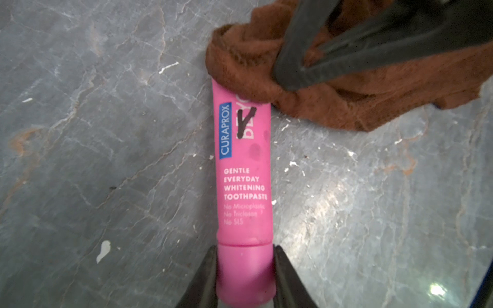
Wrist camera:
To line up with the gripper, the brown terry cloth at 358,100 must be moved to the left in this image.
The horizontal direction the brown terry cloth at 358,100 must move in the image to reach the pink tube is left.
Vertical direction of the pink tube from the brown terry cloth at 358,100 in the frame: down
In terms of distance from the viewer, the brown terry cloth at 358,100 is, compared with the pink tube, farther.
